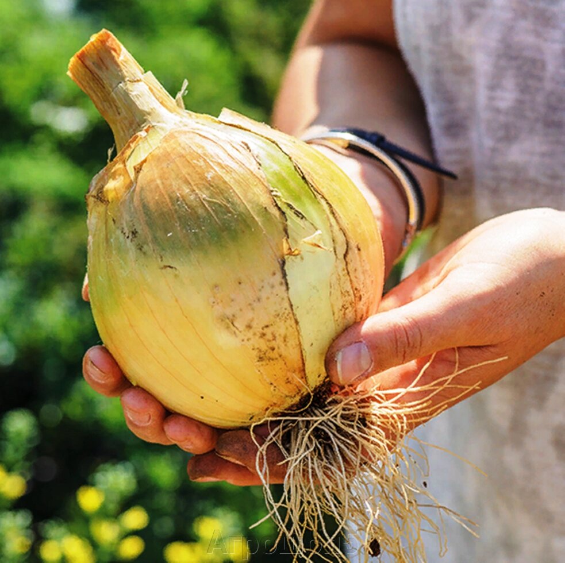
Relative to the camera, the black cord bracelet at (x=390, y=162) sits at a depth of 560 millimetres.
